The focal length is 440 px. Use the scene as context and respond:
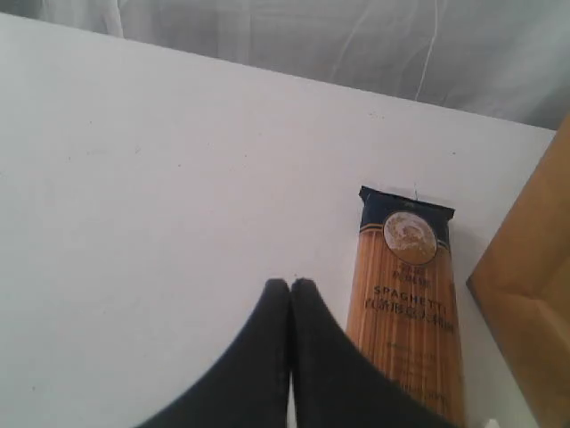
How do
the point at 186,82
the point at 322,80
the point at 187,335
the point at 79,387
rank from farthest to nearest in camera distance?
the point at 322,80 → the point at 186,82 → the point at 187,335 → the point at 79,387

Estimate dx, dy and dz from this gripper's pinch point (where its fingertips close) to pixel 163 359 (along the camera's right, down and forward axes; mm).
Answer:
(-88, 86, 196)

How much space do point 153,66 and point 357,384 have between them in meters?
0.70

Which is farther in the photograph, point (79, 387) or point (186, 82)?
point (186, 82)

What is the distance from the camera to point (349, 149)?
576 millimetres

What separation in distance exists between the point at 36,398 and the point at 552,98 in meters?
0.83

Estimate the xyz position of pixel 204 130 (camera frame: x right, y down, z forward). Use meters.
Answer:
(-0.102, -0.082, 0.565)

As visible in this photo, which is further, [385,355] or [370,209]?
[370,209]

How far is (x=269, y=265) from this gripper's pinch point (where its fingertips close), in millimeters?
282

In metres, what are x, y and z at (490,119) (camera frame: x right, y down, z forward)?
(0.328, -0.120, 0.704)

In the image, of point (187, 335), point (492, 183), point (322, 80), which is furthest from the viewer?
point (322, 80)

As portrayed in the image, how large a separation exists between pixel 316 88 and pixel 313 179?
24.8cm

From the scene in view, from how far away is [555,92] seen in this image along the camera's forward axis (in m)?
0.75

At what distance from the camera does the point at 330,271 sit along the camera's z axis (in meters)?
0.40

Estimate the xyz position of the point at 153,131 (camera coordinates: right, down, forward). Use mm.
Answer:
(-162, -78, 547)

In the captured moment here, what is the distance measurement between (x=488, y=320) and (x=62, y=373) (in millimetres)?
332

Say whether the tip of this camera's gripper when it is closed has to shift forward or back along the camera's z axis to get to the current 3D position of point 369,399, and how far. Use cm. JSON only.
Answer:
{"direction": "back", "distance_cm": 5.4}

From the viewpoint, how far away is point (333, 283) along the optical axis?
1.291ft

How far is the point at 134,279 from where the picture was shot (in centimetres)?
36.8

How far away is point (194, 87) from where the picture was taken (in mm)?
653

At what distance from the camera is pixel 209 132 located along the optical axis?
564 millimetres

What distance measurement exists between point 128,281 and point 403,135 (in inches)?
16.80

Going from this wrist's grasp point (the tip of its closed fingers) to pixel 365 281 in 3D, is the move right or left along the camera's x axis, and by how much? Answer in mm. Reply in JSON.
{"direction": "right", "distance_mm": 67}

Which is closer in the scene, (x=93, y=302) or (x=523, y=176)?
(x=93, y=302)

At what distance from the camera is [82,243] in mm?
391

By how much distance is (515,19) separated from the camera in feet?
2.28

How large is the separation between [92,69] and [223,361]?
67.7cm
